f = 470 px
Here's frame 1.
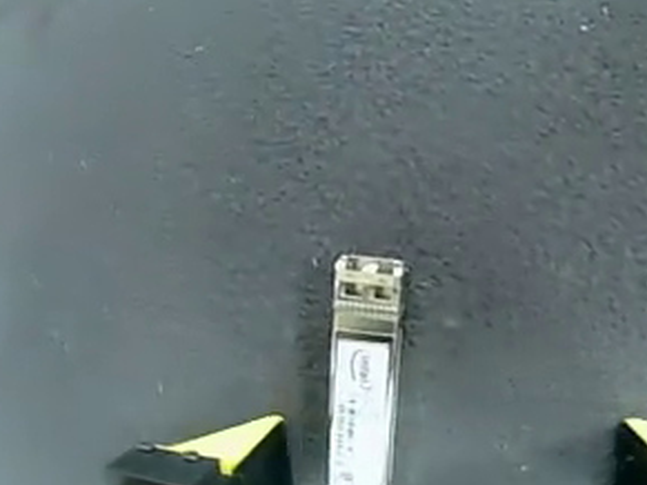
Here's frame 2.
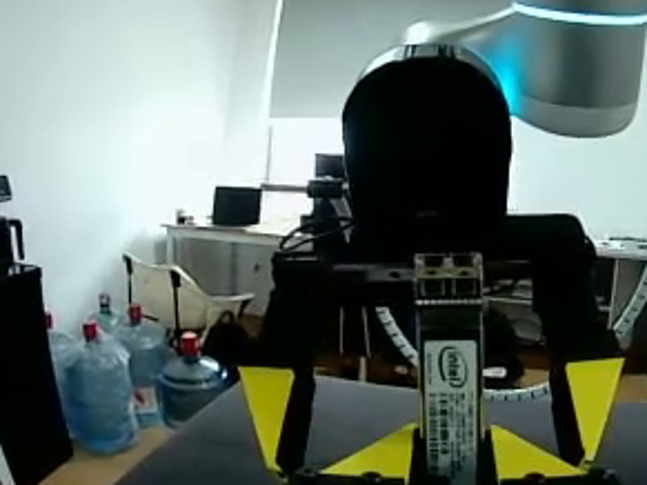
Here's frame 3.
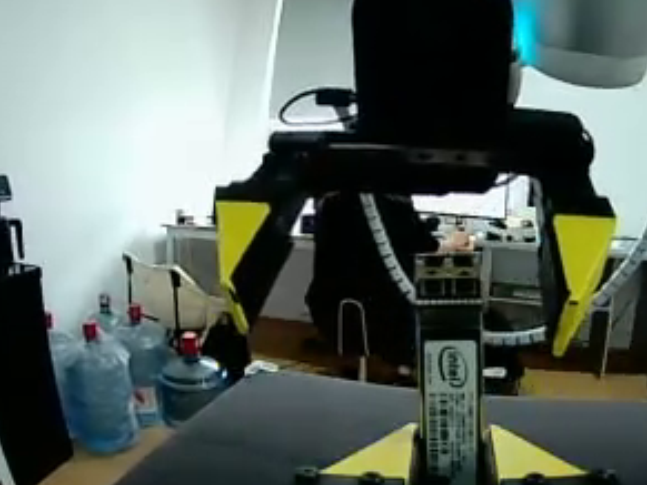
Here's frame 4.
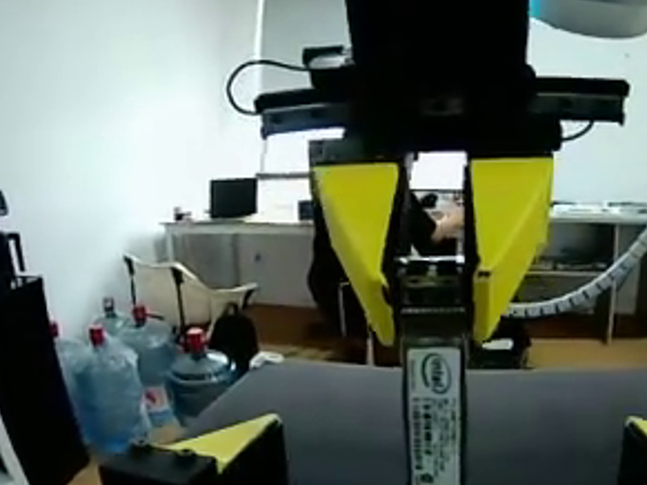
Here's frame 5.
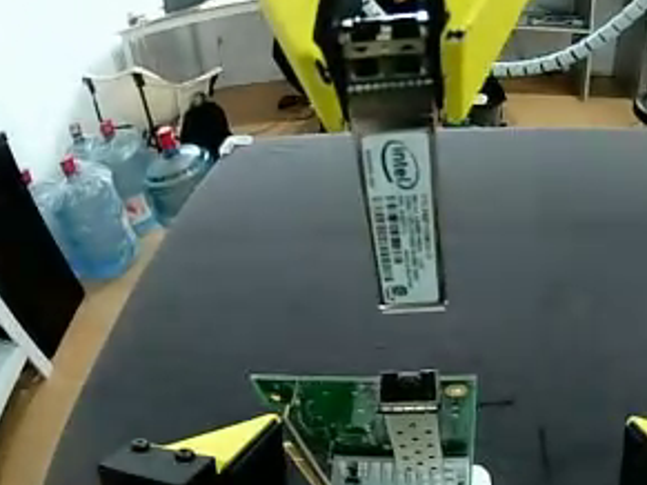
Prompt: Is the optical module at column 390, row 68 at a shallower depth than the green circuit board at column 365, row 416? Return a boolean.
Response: True

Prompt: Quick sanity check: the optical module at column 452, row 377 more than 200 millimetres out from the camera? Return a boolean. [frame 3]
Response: False

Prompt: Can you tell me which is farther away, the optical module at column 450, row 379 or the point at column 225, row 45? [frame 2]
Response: As for the optical module at column 450, row 379 and the point at column 225, row 45, the farther away is the point at column 225, row 45.

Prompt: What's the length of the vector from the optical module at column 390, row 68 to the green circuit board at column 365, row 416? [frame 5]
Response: The distance from the optical module at column 390, row 68 to the green circuit board at column 365, row 416 is 100 millimetres.

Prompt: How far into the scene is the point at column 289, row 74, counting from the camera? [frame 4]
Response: The point at column 289, row 74 is at a depth of 3119 millimetres.

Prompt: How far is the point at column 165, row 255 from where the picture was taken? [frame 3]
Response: The depth of the point at column 165, row 255 is 2794 millimetres.

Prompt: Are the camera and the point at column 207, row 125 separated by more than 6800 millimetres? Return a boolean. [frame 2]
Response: False

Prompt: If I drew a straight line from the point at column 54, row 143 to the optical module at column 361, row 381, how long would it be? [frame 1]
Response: Going straight from the point at column 54, row 143 to the optical module at column 361, row 381 covers 117 millimetres.

